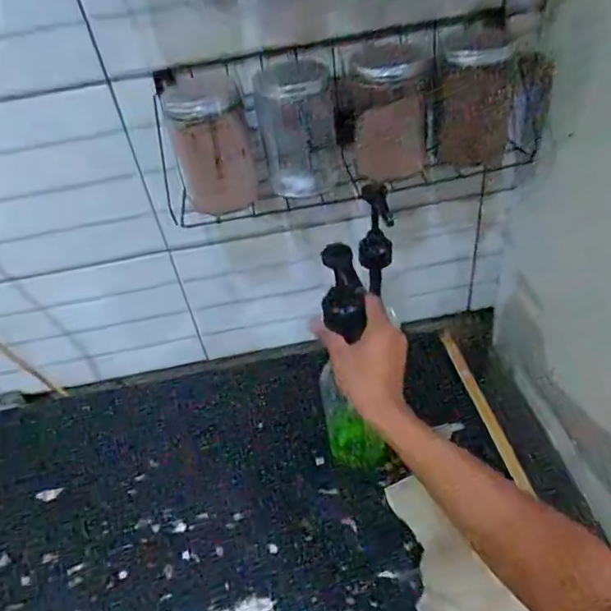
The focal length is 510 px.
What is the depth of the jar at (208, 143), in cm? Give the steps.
Edges: (195, 75), (231, 213)
True size: about 17.1 cm
Size in pixels = sqrt((231 - 195)^2 + (213 - 75)^2) = 143 px
Distance = focal length * true size / size in pixels = 510 * 17.1 / 143 = 61.0 cm
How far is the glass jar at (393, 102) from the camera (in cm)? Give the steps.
Edges: (390, 39), (383, 181)
True size: about 17.7 cm
Size in pixels = sqrt((390 - 383)^2 + (181 - 39)^2) = 142 px
Distance = focal length * true size / size in pixels = 510 * 17.7 / 142 = 63.6 cm
